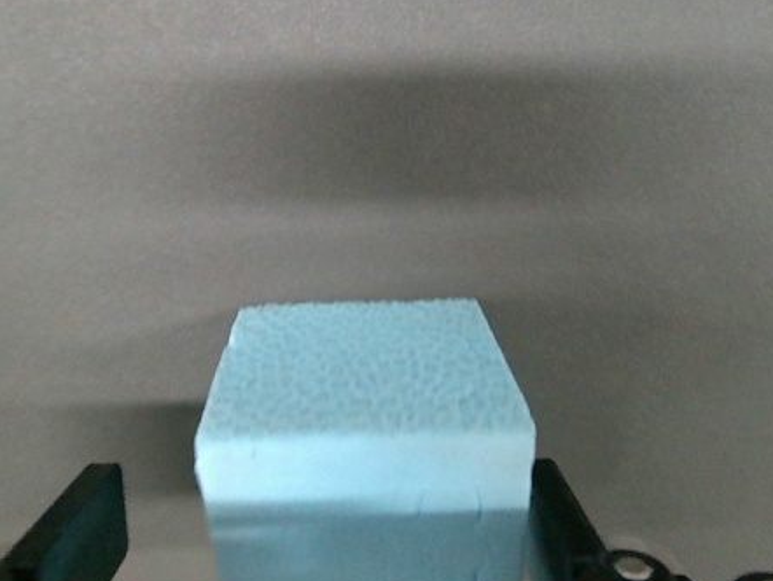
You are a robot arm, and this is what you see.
### How far back from the lens is the light blue block in centimeters?
11.2 cm.

### Sideways move to line up with the light blue block, please. Measure in centimeters.
Right: 1.0 cm.

### How far up or down in the gripper frame must the TCP shift to be aligned with the light blue block in centimeters?
Up: 3.5 cm.

